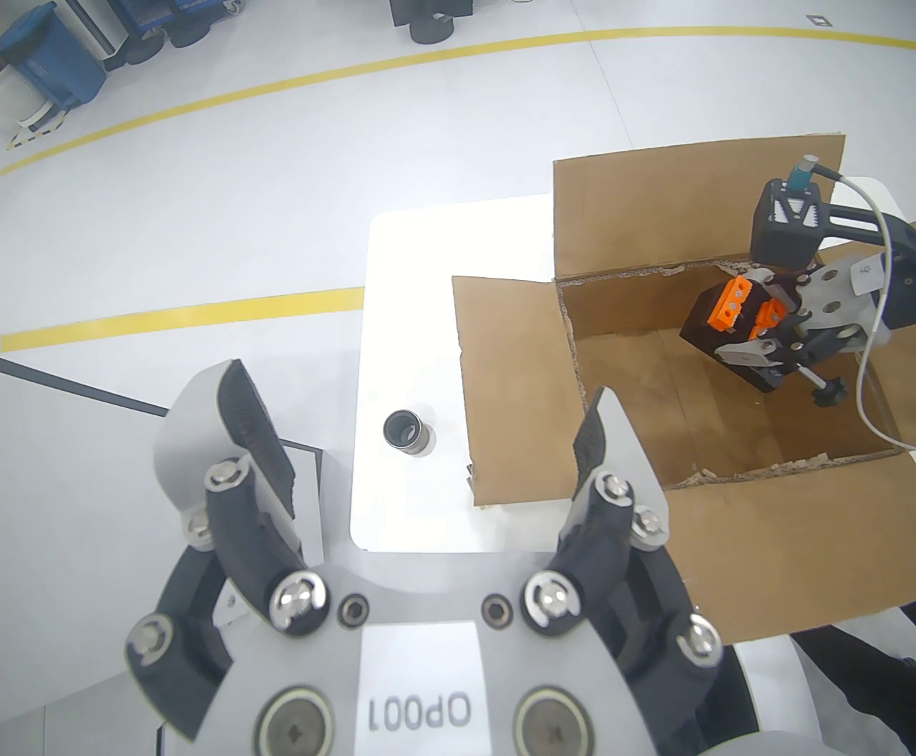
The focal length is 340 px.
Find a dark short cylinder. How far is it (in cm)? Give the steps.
Pixel: (407, 432)
Edge pixels: (392, 446), (419, 419)
Apparent span = √((419 − 392)² + (446 − 419)²) = 38 px
Physical span ≈ 4.9 cm
Depth = focal length × physical span / apparent span = 340 × 4.9 / 38 = 43.8 cm
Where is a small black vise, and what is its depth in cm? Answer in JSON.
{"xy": [705, 333], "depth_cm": 32.3}
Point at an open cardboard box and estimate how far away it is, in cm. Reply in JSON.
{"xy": [502, 371], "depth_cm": 32.8}
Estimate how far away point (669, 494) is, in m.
0.293
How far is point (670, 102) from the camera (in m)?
1.481
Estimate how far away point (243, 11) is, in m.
2.298
